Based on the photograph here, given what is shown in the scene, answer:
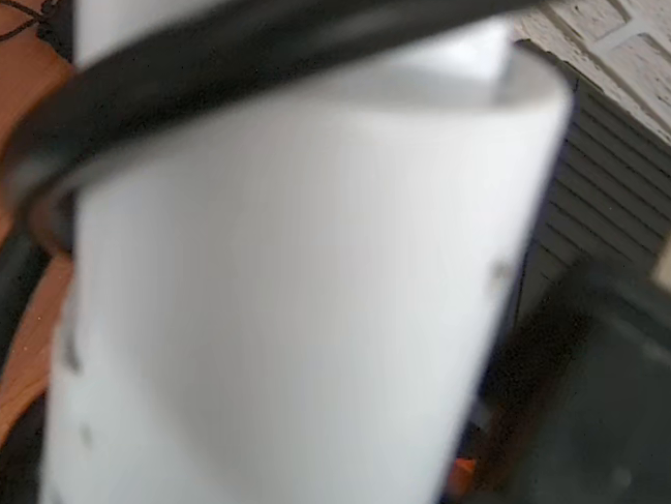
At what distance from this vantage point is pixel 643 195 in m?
0.568

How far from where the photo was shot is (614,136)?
56.6 centimetres

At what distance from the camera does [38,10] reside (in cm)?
39.6

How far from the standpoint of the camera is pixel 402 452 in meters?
0.068
